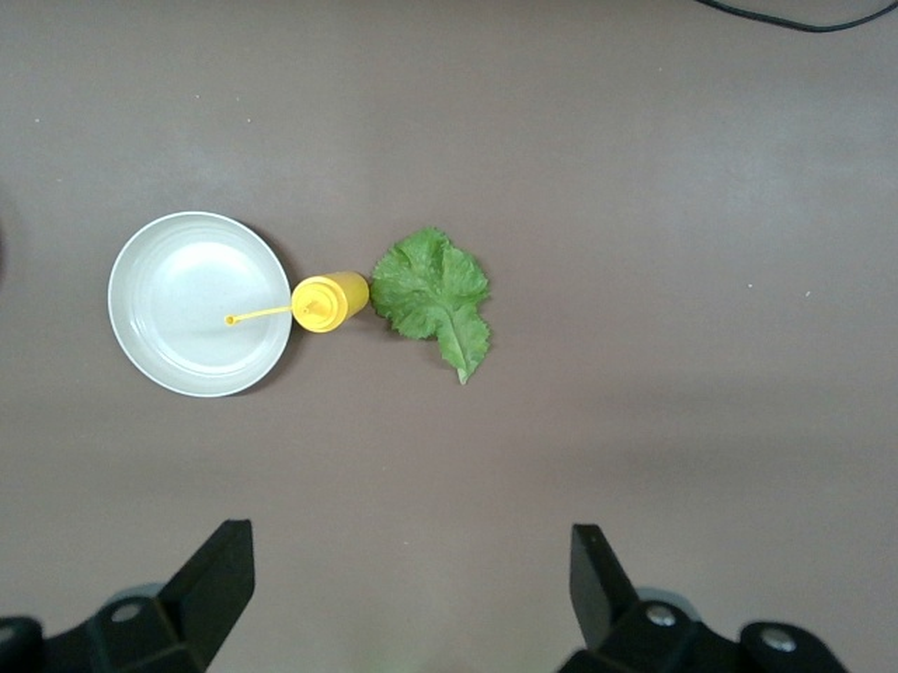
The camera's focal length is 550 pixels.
**Question:** The lettuce leaf: how far in front of the fingers, along the direction the hand points? Roughly is fine.
**Answer:** roughly 43cm

**Question:** Gripper pointing at the lettuce leaf with under 3cm of offset from its axis?
**Answer:** no

